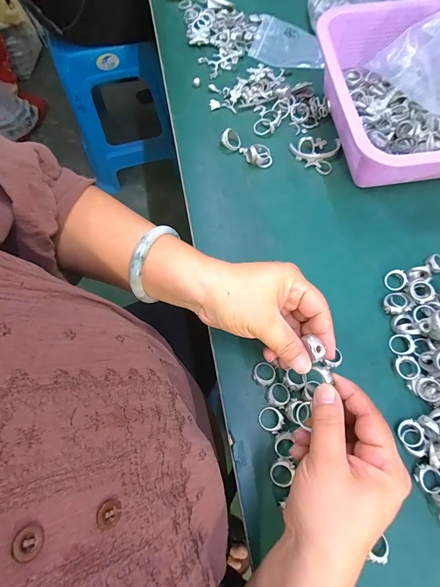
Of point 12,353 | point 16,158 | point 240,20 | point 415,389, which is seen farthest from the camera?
point 240,20

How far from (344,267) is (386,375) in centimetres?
11.9

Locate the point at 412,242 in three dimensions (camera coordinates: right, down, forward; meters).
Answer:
(0.218, -0.058, 0.354)

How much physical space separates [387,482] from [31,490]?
0.195m

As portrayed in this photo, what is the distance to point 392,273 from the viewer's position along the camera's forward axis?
0.339 meters

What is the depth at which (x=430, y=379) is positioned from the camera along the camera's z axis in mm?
297

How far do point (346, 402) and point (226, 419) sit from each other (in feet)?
0.388

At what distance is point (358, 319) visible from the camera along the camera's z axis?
1.088 feet

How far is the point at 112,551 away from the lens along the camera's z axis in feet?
0.504

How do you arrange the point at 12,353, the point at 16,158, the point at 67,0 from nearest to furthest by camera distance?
the point at 12,353 < the point at 16,158 < the point at 67,0

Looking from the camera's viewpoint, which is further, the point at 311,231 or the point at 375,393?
the point at 311,231

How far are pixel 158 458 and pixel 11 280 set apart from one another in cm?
13.4

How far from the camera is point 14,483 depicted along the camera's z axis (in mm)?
138

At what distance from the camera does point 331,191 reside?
0.380 metres

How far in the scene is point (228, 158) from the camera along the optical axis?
392mm

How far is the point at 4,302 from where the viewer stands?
0.537 feet

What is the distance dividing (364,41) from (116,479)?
51.4cm

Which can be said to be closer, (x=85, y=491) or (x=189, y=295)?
(x=85, y=491)

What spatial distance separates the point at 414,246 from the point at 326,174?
0.132 m

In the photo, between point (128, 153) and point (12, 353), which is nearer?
point (12, 353)

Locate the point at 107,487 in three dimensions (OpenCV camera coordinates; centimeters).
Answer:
(-5.8, 10.1, 16.2)

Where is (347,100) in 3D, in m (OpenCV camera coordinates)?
(0.130, -0.196, 0.317)

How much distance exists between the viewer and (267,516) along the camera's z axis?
274 millimetres
